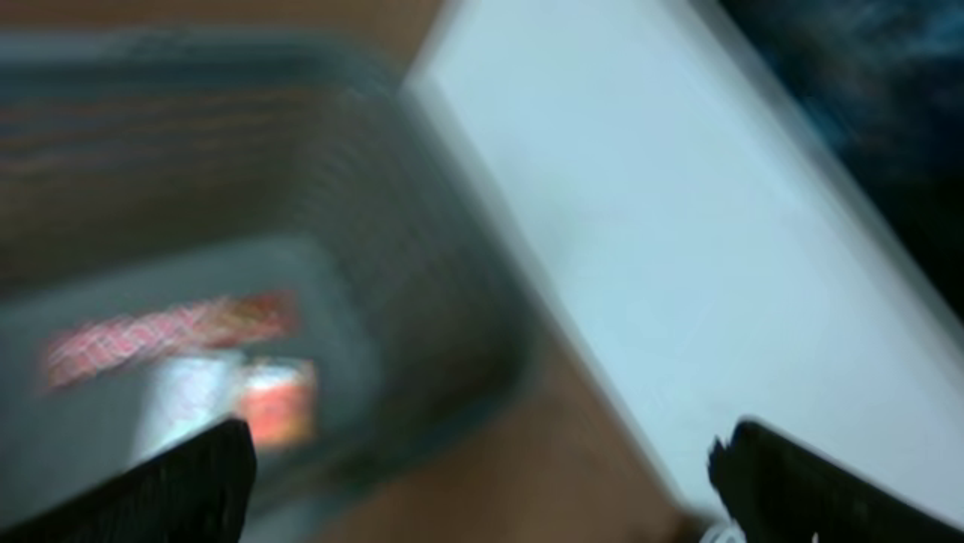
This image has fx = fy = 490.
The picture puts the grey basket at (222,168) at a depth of 40 cm.
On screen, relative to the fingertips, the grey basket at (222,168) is higher.
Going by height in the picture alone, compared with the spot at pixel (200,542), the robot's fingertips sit higher.
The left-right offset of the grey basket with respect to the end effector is 22 cm to the left.
